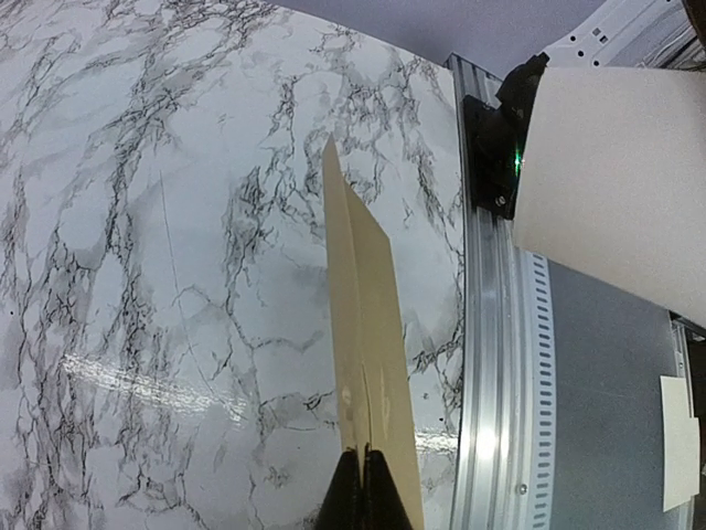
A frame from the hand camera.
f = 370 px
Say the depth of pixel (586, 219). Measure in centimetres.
Around 9.1 centimetres.
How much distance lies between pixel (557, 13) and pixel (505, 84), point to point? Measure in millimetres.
Around 263 millimetres.
